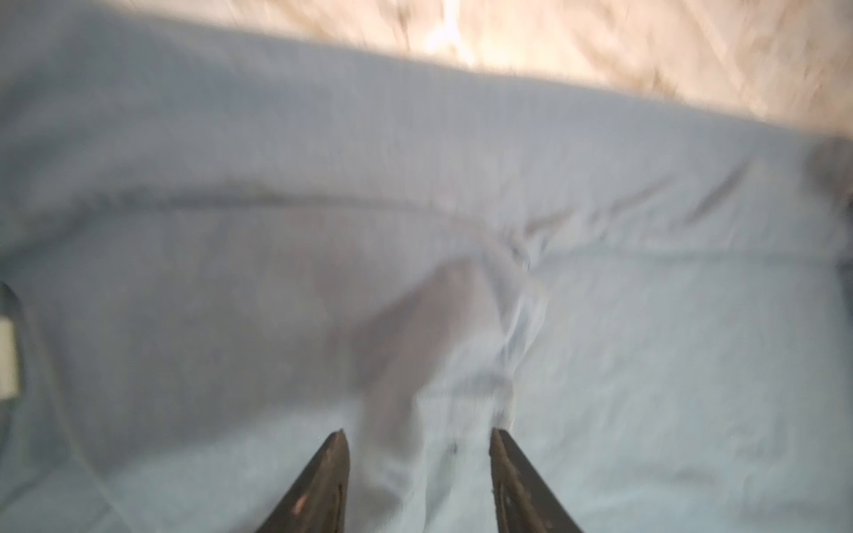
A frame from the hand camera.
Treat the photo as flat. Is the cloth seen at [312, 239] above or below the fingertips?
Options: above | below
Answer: above
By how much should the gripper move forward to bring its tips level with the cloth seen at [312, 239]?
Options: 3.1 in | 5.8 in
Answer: 3.1 in
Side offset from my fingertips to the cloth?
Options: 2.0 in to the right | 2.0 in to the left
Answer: 2.0 in to the left
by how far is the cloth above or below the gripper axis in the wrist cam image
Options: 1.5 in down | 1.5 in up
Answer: 1.5 in up
